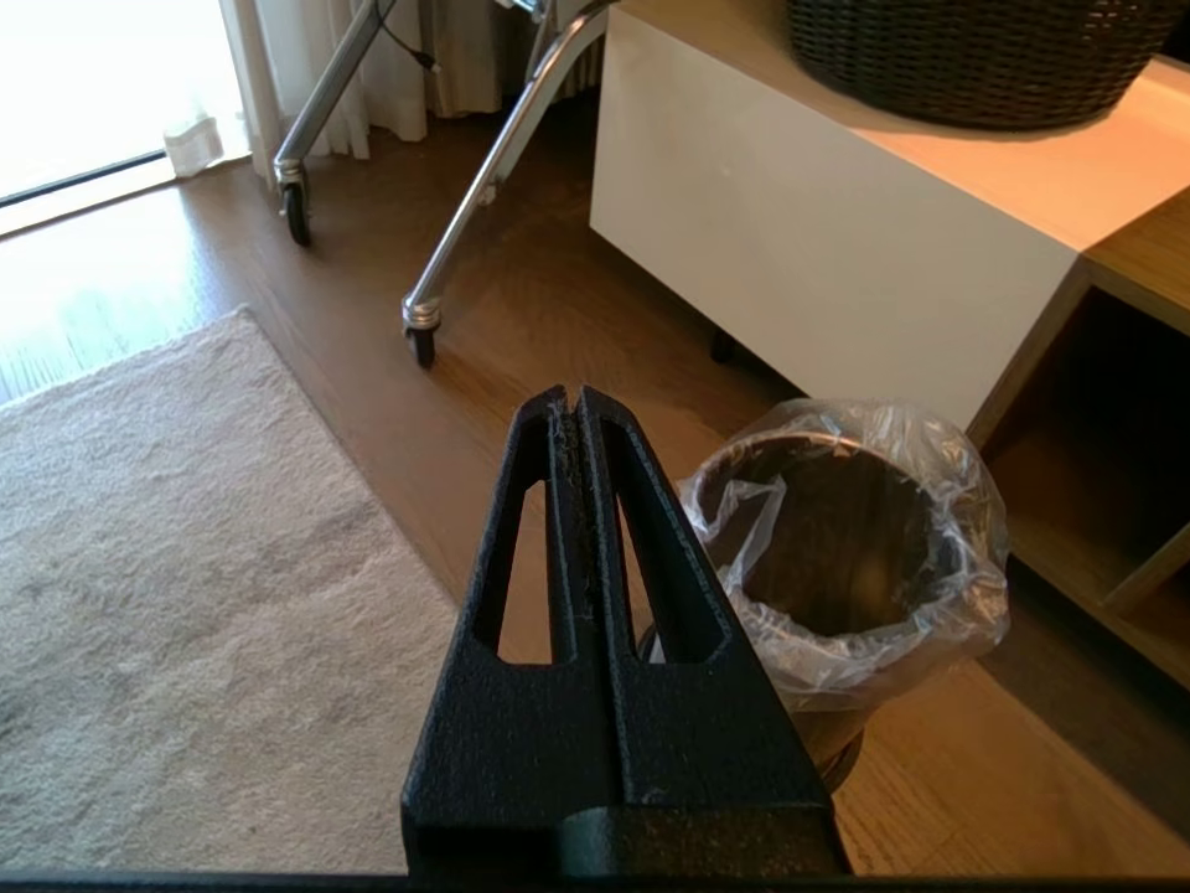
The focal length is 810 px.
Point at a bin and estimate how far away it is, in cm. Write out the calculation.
Position in the image: (844, 545)
Edge pixels: (787, 402), (932, 676)
Span in pixels = √((932 − 787)² + (676 − 402)²) = 310 px
Real span ≈ 24.0 cm
Depth = focal length × real span / span in pixels = 810 × 24.0 / 310 = 62.7 cm
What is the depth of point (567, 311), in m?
1.231
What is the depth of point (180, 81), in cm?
141.5
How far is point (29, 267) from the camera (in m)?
1.316
